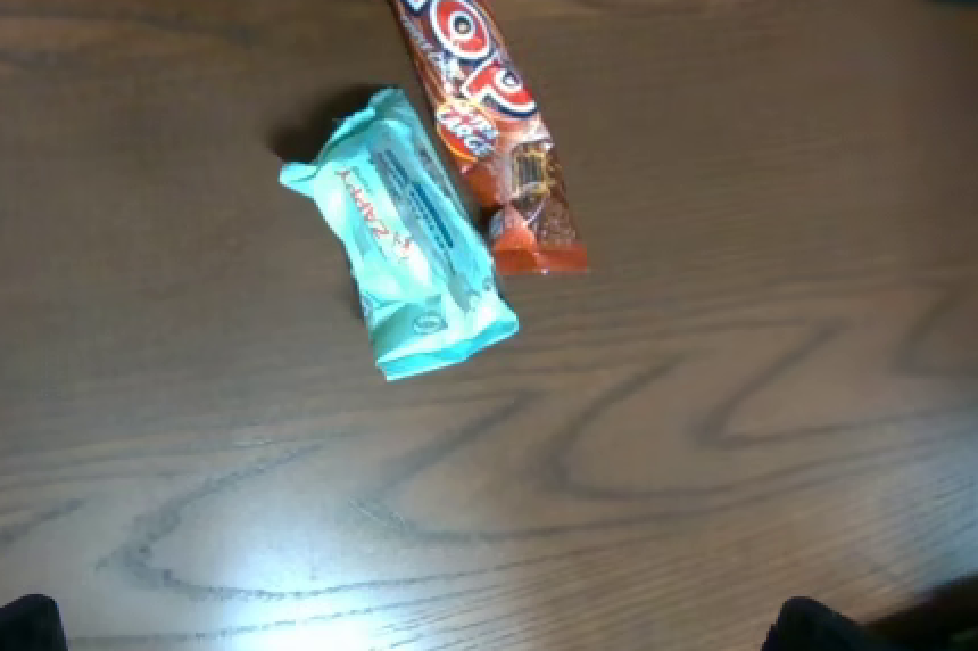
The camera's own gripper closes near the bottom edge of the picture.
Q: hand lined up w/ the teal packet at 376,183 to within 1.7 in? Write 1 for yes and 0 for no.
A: 1
